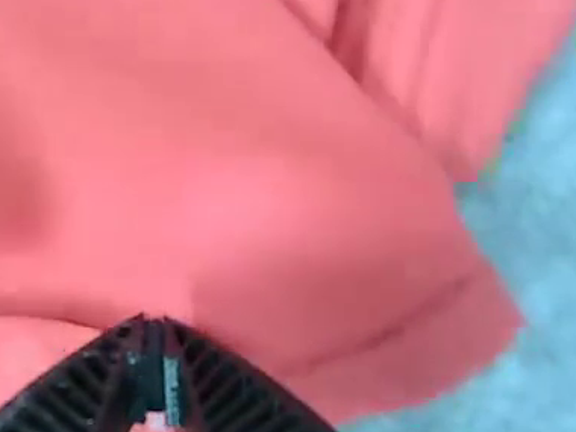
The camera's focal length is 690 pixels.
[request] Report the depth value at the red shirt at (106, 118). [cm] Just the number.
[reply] 13.4
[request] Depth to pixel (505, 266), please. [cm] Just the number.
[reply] 15.5
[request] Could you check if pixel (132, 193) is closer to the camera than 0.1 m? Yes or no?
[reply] No
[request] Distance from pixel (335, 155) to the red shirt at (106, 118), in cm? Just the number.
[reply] 4.5
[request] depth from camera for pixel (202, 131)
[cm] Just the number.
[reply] 13.3
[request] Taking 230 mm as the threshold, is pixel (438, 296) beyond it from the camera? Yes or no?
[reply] No
